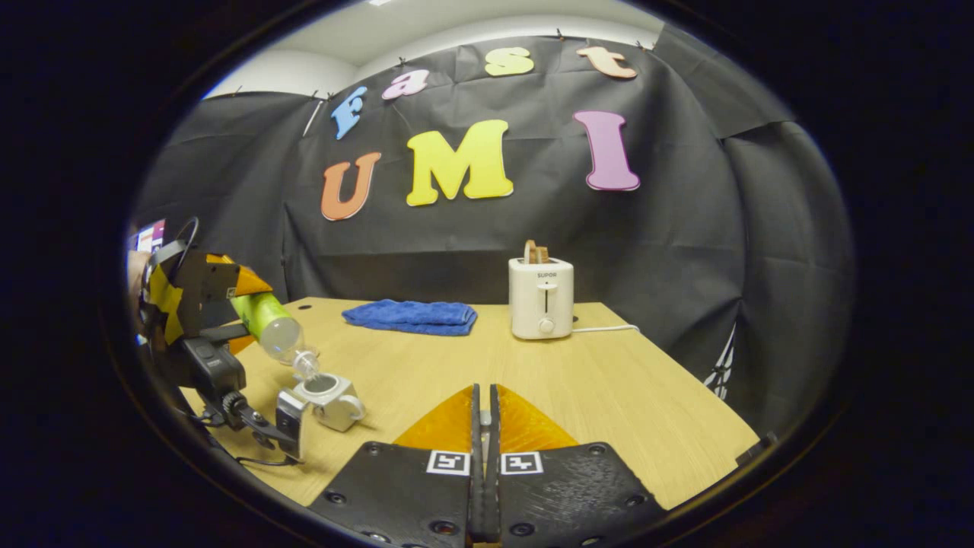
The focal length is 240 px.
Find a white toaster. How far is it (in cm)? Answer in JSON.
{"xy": [539, 282], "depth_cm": 45.4}
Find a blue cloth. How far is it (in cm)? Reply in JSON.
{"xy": [431, 318], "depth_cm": 56.1}
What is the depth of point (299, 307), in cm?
70.6
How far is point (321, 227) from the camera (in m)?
0.850
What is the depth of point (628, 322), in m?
0.649
